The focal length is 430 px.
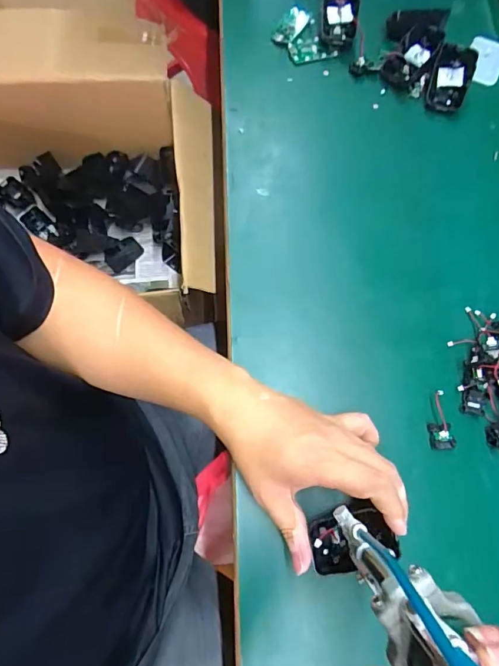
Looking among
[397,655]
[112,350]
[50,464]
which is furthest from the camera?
[112,350]

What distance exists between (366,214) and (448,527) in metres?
0.310

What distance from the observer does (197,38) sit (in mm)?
830

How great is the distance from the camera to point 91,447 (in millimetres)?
360

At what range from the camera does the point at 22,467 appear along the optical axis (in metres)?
0.272

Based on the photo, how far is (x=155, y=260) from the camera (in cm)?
81.6

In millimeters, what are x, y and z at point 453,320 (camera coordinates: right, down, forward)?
(203, -13, 420)

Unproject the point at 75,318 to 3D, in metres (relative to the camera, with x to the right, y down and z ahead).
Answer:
(-0.144, -0.012, 0.366)

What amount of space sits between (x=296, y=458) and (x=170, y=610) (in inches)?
11.12

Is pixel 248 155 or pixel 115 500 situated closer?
pixel 115 500

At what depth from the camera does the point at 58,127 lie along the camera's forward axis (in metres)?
0.720

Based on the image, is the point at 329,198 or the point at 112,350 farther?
the point at 329,198

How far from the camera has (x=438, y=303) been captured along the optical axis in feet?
1.393

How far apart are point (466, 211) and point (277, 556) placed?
1.460ft

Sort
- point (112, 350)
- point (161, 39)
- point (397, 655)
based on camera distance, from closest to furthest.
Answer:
point (397, 655) → point (112, 350) → point (161, 39)

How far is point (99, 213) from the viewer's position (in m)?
0.803

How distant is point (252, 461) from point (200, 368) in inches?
3.46

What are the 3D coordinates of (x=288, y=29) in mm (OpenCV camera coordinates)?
(48, -363, 510)

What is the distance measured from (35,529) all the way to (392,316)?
13.46 inches

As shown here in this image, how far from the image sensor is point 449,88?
48.3 cm

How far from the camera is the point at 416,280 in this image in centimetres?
43.4

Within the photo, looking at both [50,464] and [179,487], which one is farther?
[179,487]

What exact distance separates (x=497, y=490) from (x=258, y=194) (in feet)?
1.210
